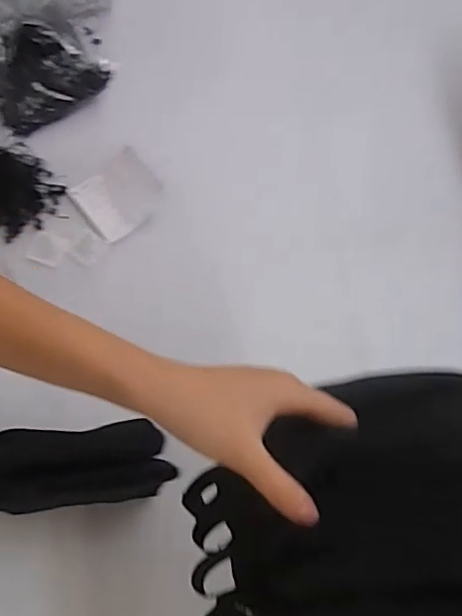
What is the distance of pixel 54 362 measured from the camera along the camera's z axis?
336 millimetres

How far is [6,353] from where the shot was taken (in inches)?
13.49

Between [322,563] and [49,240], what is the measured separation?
49.1cm

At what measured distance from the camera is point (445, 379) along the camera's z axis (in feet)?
1.23

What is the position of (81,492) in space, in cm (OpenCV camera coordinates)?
(-14.3, 17.7, 50.6)

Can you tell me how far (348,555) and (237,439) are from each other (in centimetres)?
8.8

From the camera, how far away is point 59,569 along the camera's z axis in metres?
0.53

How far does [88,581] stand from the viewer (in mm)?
527

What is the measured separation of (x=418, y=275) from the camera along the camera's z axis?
0.81m

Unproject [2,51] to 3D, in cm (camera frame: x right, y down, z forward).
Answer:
(-29.0, -31.7, 69.1)

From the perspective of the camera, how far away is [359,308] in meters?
0.82

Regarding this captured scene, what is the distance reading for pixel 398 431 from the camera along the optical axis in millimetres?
355

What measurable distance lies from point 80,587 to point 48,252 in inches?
14.98

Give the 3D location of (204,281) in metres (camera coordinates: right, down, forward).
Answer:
(-0.048, -0.033, 0.860)

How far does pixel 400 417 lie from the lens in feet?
1.18

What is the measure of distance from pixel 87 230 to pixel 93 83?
18.8 centimetres

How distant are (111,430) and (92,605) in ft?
0.57
